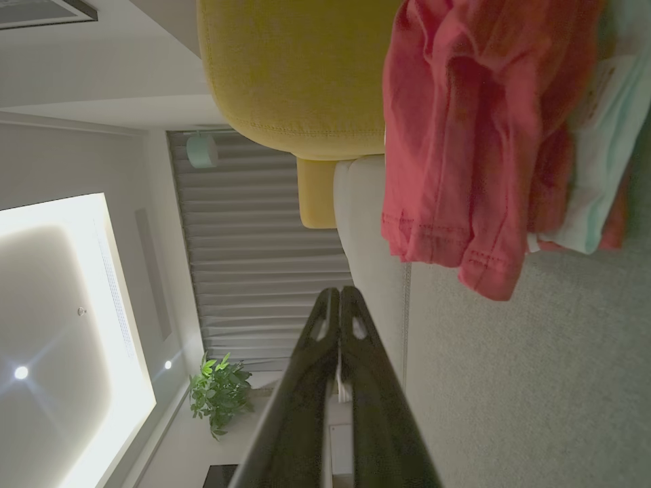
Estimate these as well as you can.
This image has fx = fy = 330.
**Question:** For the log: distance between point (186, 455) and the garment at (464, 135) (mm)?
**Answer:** About 3786 mm apart.

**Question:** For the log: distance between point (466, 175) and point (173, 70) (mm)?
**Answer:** About 1988 mm apart.

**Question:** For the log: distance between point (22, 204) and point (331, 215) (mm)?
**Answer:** About 2188 mm apart.

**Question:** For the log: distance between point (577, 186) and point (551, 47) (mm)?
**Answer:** About 53 mm apart.

